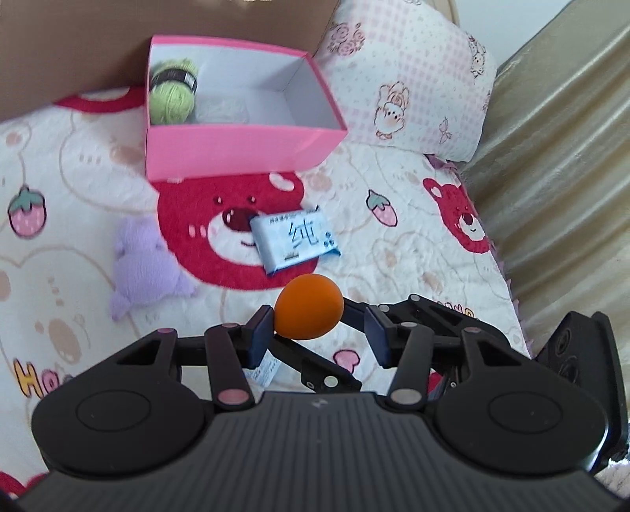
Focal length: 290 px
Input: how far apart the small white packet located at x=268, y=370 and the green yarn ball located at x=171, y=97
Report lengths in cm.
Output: 37.9 centimeters
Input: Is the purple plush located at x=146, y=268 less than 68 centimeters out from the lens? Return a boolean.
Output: true
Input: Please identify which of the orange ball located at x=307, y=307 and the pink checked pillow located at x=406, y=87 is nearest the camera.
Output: the orange ball
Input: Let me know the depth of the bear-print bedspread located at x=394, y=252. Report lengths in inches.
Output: 20.3 inches
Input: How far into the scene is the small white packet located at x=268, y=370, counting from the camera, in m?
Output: 0.302 meters
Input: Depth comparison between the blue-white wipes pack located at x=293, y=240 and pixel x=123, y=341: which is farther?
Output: the blue-white wipes pack located at x=293, y=240
